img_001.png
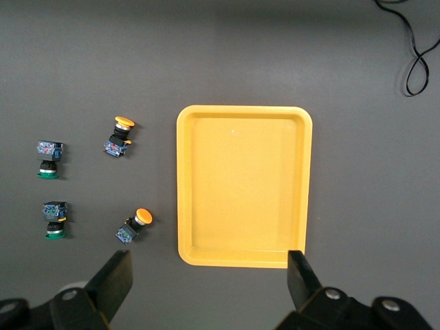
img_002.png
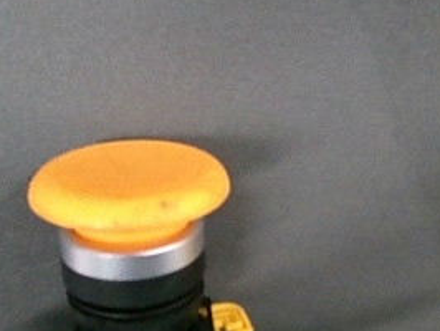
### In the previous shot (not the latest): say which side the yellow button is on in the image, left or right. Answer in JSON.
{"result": "left"}

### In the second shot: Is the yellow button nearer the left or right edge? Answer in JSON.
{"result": "left"}

